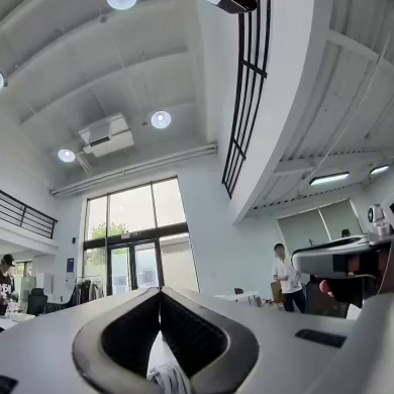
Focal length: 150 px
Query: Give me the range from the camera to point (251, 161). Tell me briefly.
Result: Looks like 8.8ft.
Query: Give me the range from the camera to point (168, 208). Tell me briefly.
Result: Looks like 15.7ft.
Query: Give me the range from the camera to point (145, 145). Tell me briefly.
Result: Looks like 18.0ft.
